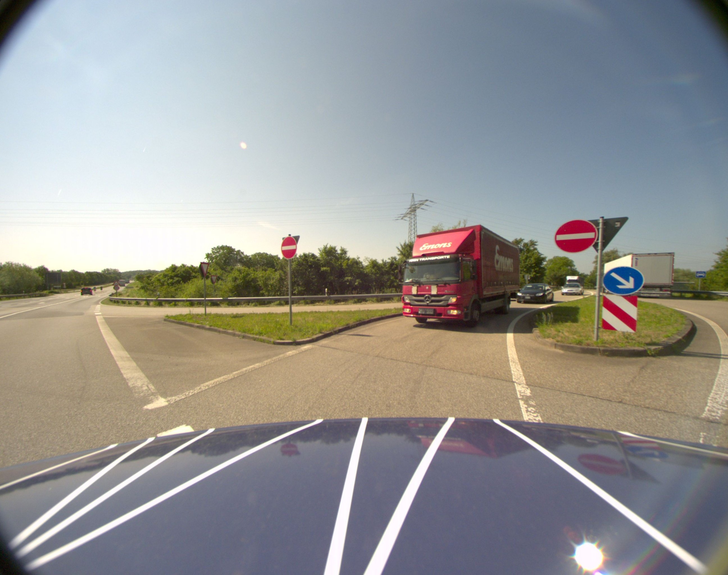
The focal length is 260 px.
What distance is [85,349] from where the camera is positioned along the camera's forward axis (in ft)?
23.6

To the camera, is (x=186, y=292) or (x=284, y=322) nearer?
(x=284, y=322)

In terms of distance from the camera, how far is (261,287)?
3035 cm

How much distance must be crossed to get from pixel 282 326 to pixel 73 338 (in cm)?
708

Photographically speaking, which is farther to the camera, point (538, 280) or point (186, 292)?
point (538, 280)

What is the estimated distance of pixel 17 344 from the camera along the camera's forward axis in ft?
26.1

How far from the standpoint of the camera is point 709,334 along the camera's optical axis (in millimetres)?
7571

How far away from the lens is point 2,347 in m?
7.60

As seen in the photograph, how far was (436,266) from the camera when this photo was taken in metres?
8.73

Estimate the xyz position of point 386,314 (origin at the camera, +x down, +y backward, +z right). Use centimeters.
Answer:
(121, -1296, 104)

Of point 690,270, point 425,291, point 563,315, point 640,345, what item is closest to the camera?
point 640,345

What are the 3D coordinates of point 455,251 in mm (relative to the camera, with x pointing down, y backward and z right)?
(-1326, -8685, 3074)

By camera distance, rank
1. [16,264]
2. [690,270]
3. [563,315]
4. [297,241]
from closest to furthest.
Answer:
1. [297,241]
2. [563,315]
3. [690,270]
4. [16,264]

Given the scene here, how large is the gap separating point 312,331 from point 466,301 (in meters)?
5.09

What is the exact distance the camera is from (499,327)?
9.62 metres

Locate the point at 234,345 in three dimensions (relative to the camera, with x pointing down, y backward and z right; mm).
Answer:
(1570, -7339, -3747)

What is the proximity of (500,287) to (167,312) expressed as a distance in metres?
20.6

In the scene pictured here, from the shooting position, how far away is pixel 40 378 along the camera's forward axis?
482cm

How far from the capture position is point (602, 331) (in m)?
5.56

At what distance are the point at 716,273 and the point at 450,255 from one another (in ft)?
131

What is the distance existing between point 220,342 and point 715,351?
12.4 m

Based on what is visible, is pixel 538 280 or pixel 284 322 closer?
pixel 284 322

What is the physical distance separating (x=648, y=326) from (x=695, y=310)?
10327 mm
